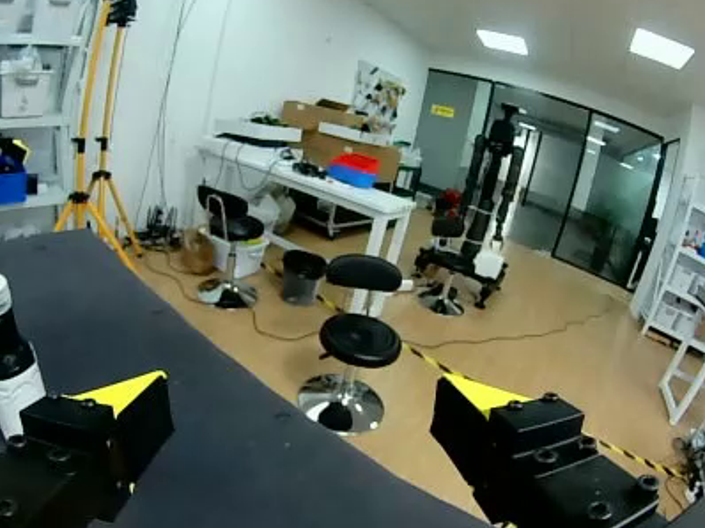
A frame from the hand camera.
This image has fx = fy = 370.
pixel (178,225) range from camera ... 8.8 feet
how much farther pixel (218,270) is than the bottle near (7,365) ... 6.8 feet
measured distance pixel (507,298) to the bottle near (7,365) ... 10.6 feet
sensor-to-pixel (473,29) distance ... 11.2 feet
far object pixel (573,240) vs pixel (507,298) ... pixel (573,240)
